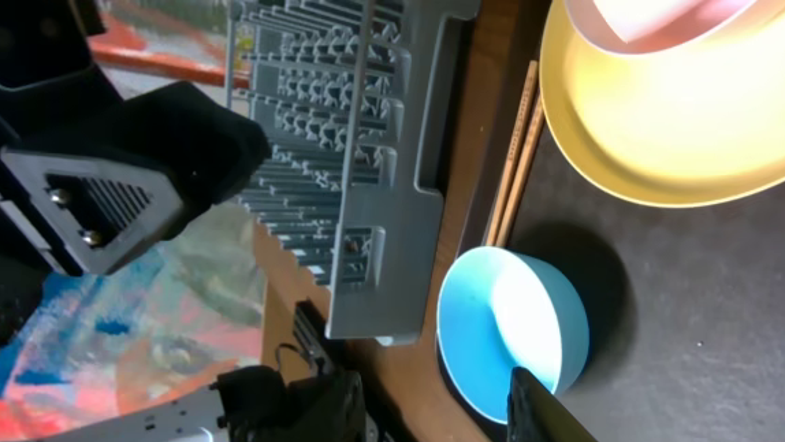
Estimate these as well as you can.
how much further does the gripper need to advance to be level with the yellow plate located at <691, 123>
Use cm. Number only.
17.0

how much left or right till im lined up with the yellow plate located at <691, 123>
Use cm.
14.0 right

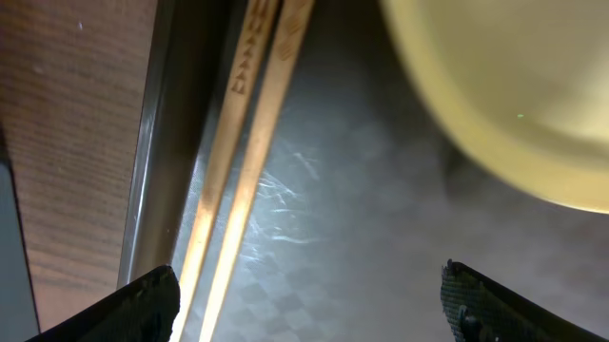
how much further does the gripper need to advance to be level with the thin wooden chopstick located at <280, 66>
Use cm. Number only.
2.8

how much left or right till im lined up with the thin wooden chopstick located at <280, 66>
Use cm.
0.7 left

